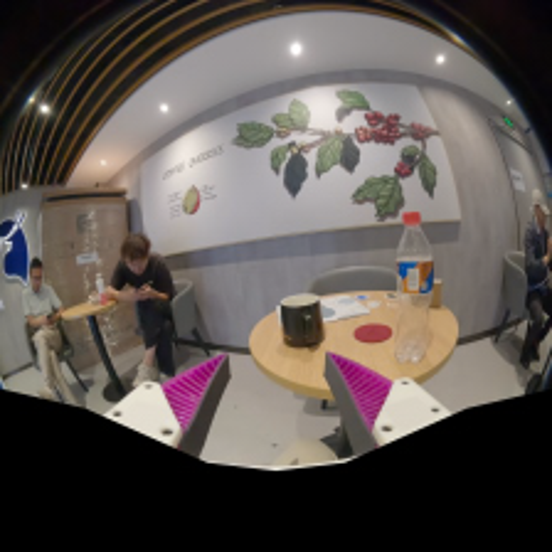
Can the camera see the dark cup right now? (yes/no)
Yes
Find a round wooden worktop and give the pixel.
(309,368)
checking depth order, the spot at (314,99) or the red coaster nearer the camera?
The red coaster
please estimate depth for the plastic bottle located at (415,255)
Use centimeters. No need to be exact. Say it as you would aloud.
Twenty-six centimetres
